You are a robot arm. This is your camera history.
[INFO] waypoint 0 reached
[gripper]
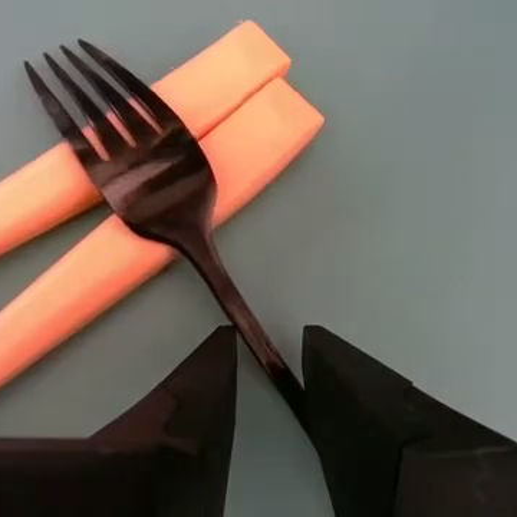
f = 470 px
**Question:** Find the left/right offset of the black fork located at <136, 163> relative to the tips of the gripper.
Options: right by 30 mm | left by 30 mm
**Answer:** left by 30 mm

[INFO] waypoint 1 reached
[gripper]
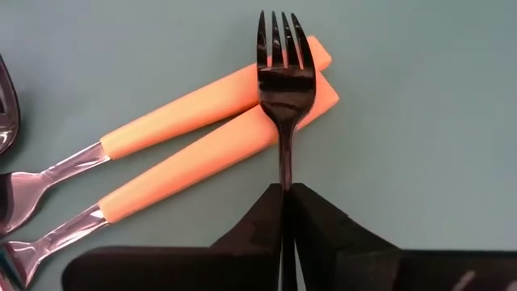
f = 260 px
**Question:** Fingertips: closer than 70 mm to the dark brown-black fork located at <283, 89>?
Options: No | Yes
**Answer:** Yes

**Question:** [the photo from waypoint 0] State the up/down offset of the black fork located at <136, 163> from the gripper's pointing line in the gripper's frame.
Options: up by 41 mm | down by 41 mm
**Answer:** up by 41 mm

